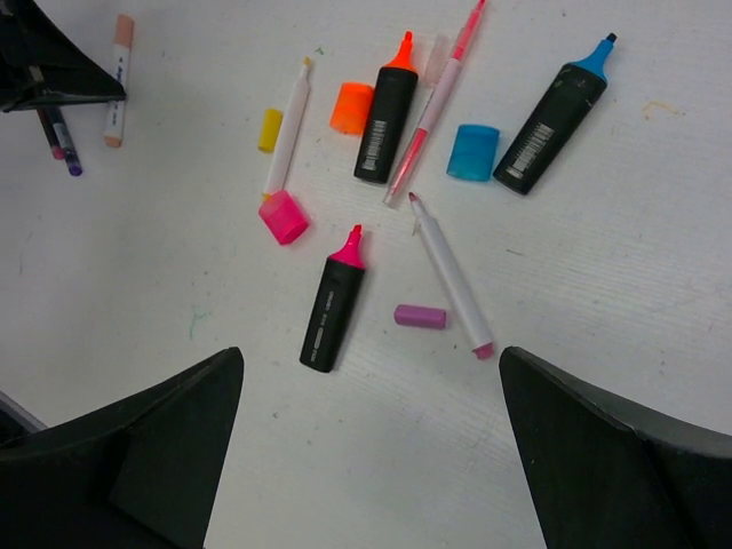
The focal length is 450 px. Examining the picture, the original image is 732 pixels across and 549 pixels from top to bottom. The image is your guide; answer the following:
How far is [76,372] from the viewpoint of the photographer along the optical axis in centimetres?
39.5

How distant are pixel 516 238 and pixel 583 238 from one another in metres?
0.04

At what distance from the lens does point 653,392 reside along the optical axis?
0.23 meters

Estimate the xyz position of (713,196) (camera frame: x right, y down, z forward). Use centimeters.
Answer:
(17.6, -4.4, 23.1)

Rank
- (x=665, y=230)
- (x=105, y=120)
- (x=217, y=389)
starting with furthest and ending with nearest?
(x=105, y=120) > (x=665, y=230) > (x=217, y=389)

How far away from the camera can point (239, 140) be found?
35.0 cm

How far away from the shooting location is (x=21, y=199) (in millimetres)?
447

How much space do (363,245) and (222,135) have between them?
0.512 feet

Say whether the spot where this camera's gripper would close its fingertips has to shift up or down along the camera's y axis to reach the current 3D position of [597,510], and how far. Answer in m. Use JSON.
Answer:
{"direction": "down", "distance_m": 0.026}

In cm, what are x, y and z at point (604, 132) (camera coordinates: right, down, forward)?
(13.0, -8.5, 25.3)

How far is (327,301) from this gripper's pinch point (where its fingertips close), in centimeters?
14.6

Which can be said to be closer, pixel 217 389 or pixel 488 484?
pixel 217 389

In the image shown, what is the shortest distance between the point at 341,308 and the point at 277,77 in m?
0.19

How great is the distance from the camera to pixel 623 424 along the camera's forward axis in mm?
82

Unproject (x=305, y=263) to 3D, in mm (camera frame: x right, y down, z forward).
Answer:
(-49, -13, 317)

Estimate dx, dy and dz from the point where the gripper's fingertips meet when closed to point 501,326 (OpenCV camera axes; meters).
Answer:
(0.076, 0.009, 0.115)

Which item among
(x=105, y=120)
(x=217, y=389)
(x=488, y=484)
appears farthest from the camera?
(x=105, y=120)

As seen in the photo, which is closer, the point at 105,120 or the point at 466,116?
the point at 466,116

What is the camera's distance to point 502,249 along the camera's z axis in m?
0.27

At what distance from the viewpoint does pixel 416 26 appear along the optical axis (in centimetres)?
30.2

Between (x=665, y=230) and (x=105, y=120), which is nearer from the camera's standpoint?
(x=665, y=230)

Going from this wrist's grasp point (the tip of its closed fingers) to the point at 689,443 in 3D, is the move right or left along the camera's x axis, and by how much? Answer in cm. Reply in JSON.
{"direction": "right", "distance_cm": 5.2}

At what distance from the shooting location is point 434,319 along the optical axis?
27.2cm

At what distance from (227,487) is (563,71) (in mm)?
351

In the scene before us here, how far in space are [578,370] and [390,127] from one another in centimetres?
18.4

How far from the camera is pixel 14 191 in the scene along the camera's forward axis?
0.45 metres

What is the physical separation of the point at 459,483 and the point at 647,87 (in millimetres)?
250
